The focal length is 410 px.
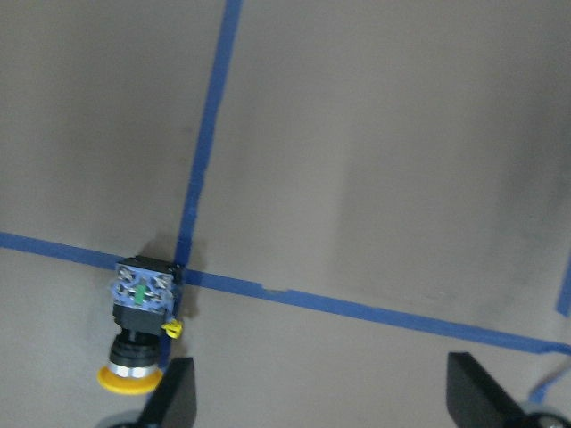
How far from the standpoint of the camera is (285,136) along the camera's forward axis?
0.833 feet

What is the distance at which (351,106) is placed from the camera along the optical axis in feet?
0.82

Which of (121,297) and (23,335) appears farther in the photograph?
(23,335)

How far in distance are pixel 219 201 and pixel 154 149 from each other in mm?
51

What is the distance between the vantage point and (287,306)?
265 mm

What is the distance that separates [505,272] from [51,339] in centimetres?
29.6

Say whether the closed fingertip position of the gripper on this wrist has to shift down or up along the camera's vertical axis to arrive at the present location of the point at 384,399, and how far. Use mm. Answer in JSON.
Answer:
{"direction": "down", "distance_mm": 62}

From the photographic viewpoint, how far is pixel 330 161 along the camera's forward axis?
0.26 meters

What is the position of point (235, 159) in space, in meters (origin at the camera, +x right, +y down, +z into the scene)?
(-0.031, -0.035, 0.256)

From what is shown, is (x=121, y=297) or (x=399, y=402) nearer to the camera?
(x=121, y=297)

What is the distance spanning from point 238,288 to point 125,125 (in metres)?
0.12

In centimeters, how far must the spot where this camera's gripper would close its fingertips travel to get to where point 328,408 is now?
13.2

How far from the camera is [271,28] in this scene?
24.7 cm

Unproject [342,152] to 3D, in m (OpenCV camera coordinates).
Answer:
(0.034, -0.038, 0.254)

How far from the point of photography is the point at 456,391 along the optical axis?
13.8cm

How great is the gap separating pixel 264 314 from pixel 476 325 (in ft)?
0.45

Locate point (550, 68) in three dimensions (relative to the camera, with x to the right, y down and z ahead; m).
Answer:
(0.157, -0.088, 0.246)

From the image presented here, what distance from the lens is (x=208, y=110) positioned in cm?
25.3

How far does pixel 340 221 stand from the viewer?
0.848 feet

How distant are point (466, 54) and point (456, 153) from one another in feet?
0.19

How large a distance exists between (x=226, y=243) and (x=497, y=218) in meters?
0.17

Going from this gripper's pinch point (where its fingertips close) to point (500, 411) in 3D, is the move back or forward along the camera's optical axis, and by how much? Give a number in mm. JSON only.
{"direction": "back", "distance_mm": 51}

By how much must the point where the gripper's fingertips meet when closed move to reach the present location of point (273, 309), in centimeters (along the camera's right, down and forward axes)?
(-2.1, 0.3, 10.5)

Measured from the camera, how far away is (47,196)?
0.858 ft
